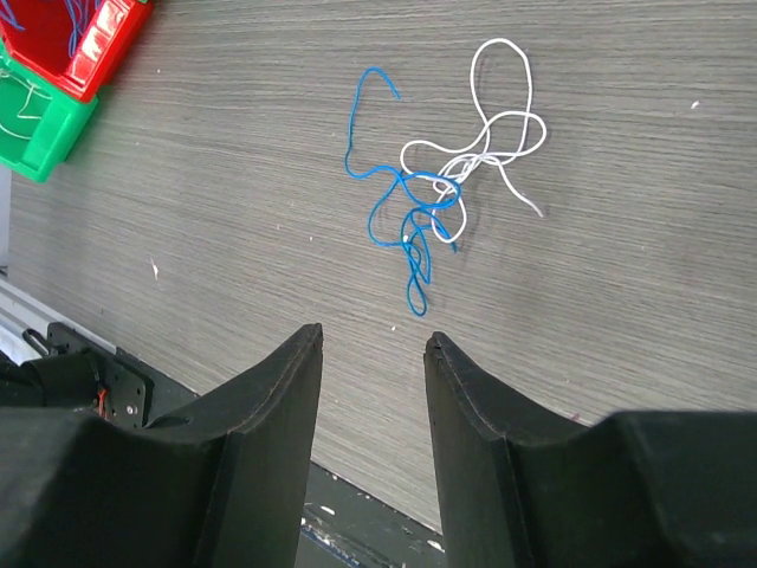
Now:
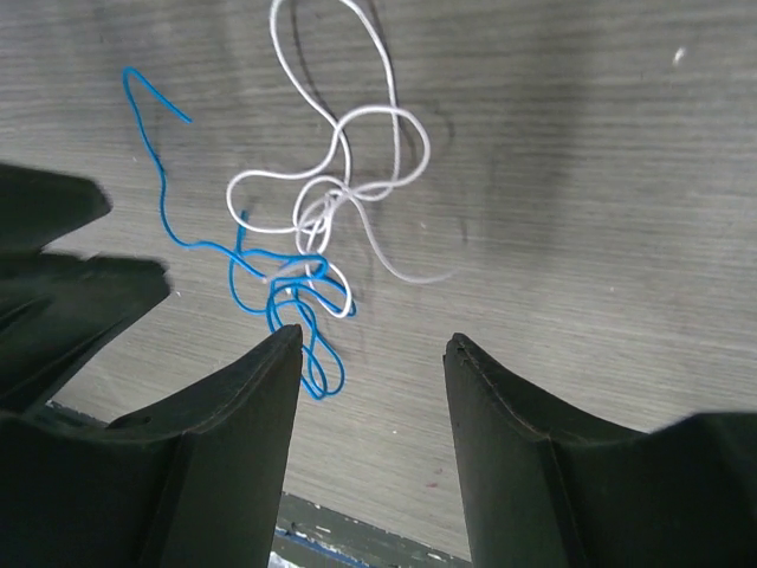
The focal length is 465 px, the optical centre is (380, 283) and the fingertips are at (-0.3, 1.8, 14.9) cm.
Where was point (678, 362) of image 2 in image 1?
[683, 310]
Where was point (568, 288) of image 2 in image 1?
[613, 245]
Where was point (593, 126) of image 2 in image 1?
[643, 138]
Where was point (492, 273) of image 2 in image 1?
[563, 232]
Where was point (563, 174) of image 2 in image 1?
[621, 166]
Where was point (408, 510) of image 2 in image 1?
[428, 478]
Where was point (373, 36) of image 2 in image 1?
[528, 77]
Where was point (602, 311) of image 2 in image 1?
[634, 265]
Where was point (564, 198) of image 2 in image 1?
[620, 181]
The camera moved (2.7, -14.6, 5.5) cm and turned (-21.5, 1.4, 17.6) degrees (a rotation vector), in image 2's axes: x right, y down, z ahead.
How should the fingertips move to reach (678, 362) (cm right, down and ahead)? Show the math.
Same point in image 1: (683, 310)
Lens distortion: small
Corrected for the turn = (683, 310) rotated by (21.5, -1.4, -17.6) degrees = (659, 33)
Disparity in y = 33 - 362 = -329 px
Pixels from centre = 33 - 283 = -250 px
Depth = (focal length * move down - pixels from centre * move ahead) / disparity = (465 * (-14.6) - (-250) * 5.5) / (-329) = (-6789 - (-1375)) / (-329) = -5414 / (-329) = 16.5 cm
Right of the camera: about 10.8 cm
Down from the camera: about 2.8 cm
Offset = (right, down, depth) - fingertips = (10.8, 2.8, 16.5) - (-0.3, 1.8, 14.9) = (11.1, 1.0, 1.6) cm
Between the fingers? no
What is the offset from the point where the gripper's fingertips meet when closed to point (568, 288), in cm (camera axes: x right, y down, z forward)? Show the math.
Same point in image 1: (613, 245)
Lens distortion: small
Corrected for the turn = (613, 245) rotated by (21.5, -1.4, -17.6) degrees = (577, -22)
Disparity in y = -22 - 288 = -310 px
Pixels from centre = -22 - 283 = -305 px
Depth = (focal length * move down - pixels from centre * move ahead) / disparity = (465 * (-14.6) - (-305) * 5.5) / (-310) = (-6789 - (-1677.5)) / (-310) = -5111.5 / (-310) = 16.5 cm
Right of the camera = (x - centre x) * depth / focal length = (568 - 380) * 16.5 / 465 = 6.7 cm
Down from the camera = (y - centre y) * depth / focal length = (288 - 283) * 16.5 / 465 = 0.2 cm
Offset = (right, down, depth) - fingertips = (6.7, 0.2, 16.5) - (-0.3, 1.8, 14.9) = (7.0, -1.6, 1.6) cm
Between the fingers? no
